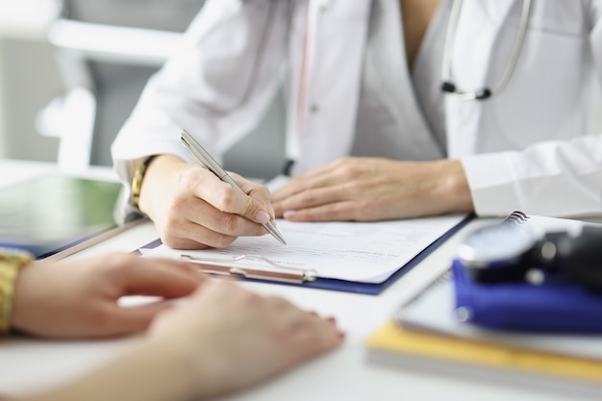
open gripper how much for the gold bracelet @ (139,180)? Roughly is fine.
1cm
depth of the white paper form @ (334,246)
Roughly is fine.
102cm
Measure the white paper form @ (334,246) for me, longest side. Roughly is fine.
28cm
